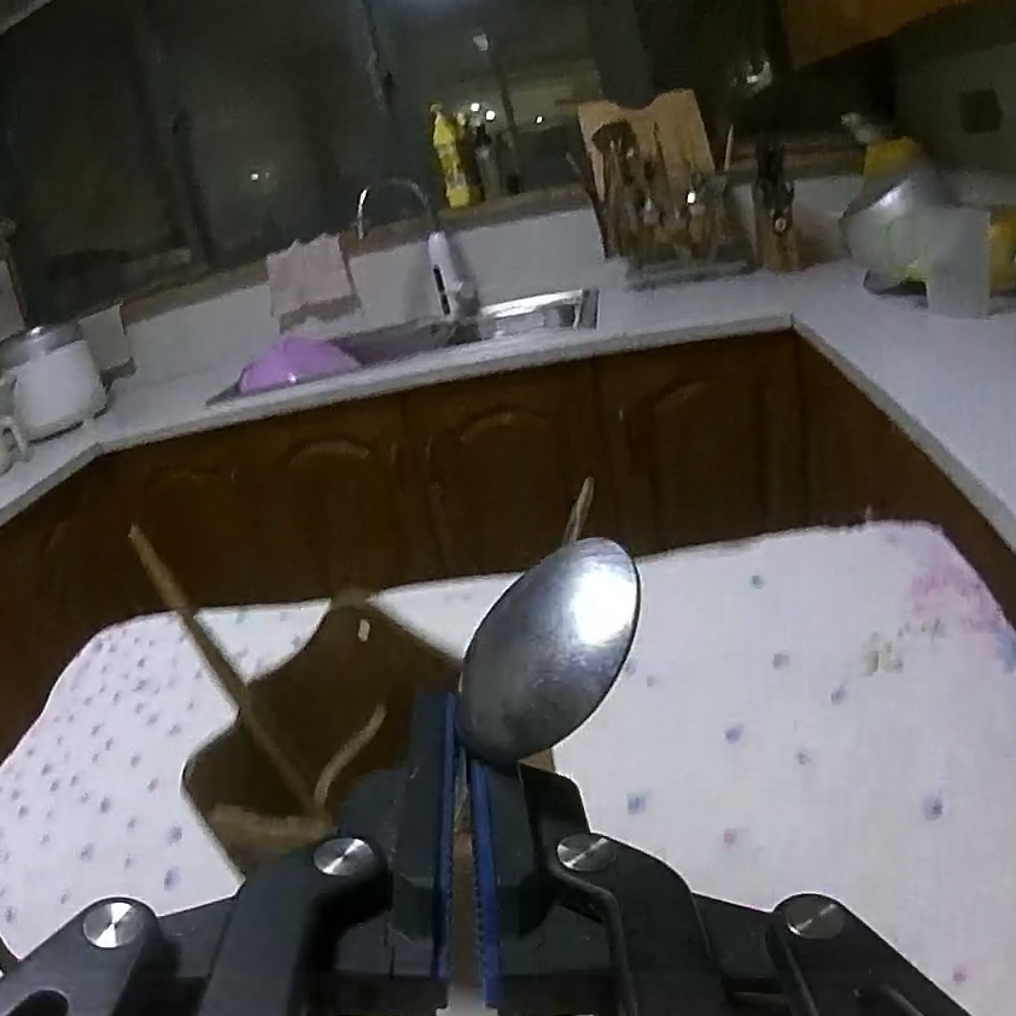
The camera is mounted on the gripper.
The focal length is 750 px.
What's the z-distance of the spoon at (552, 643) from the camera (inches)? Answer in a sentence.
Answer:
Seen from the camera, the spoon at (552, 643) lies at a depth of 4.0 inches.
I'm curious how long the spoon at (552, 643) is. [inches] Answer in a sentence.
Answer:
From one end to the other, the spoon at (552, 643) is roughly 1.5 inches.
